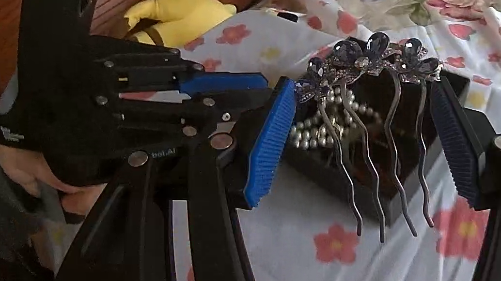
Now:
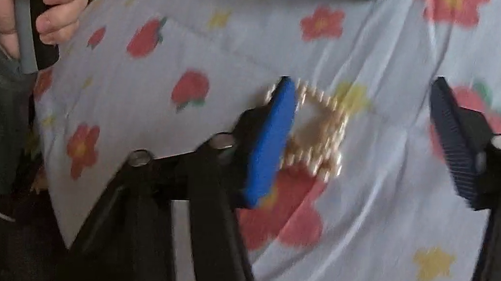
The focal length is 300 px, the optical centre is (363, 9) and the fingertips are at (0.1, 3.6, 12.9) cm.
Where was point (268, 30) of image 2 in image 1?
[281, 240]
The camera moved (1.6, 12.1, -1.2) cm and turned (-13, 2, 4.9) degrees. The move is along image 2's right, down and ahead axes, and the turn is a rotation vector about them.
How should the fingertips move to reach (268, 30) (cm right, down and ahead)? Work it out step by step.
Same point in image 1: (281, 240)
Lens distortion: too large to triangulate
Depth ≈ 21.4 cm
Right of the camera ≈ -7.1 cm
Down from the camera ≈ 1.5 cm
From the fingertips = (right, down, depth) - fingertips = (-7.1, 1.5, 21.4) - (0.1, 3.6, 12.9) = (-7.2, -2.1, 8.5) cm
Between the fingers? no
